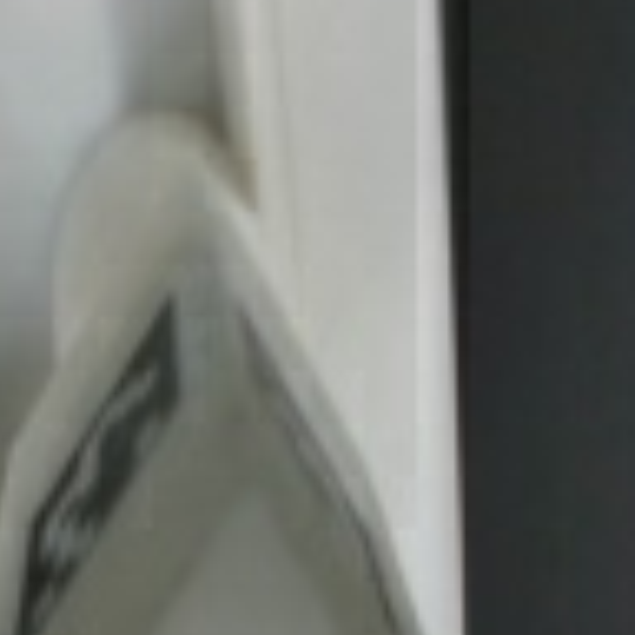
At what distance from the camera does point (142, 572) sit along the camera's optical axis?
0.227ft

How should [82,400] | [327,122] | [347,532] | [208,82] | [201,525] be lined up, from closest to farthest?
[201,525]
[347,532]
[82,400]
[327,122]
[208,82]

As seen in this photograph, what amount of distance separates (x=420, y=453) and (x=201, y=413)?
0.075m

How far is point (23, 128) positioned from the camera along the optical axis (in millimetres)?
150

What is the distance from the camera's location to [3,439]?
15.7cm

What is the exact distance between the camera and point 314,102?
13.3 centimetres

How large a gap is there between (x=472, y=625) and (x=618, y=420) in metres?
0.032

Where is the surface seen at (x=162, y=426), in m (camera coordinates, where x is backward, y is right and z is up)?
(-0.082, -0.012, -0.005)

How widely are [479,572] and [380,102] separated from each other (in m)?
0.069

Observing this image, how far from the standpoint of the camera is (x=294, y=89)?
0.434 feet

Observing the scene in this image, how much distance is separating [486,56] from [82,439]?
0.294 ft

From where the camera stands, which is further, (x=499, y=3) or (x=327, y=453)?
(x=499, y=3)

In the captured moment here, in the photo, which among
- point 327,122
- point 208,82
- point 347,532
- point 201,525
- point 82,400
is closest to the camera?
point 201,525

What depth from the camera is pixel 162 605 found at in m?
0.063

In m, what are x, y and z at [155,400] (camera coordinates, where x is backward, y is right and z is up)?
(-0.087, -0.014, -0.004)

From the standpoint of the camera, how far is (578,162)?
178 mm

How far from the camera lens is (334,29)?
132mm

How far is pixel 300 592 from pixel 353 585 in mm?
15

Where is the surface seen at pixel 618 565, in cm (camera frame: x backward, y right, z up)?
(-19.6, 5.3, -2.5)

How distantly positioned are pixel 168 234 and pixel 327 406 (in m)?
0.021

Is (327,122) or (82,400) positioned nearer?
(82,400)

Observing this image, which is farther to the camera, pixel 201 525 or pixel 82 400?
pixel 82 400

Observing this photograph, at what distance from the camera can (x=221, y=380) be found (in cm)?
7.5
